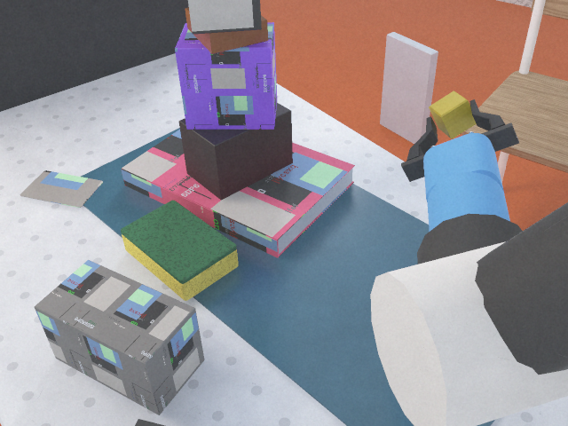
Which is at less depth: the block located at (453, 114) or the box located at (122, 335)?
the box
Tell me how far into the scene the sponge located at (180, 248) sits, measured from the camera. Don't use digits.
sixty-four centimetres
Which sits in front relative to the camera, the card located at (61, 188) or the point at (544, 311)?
the point at (544, 311)
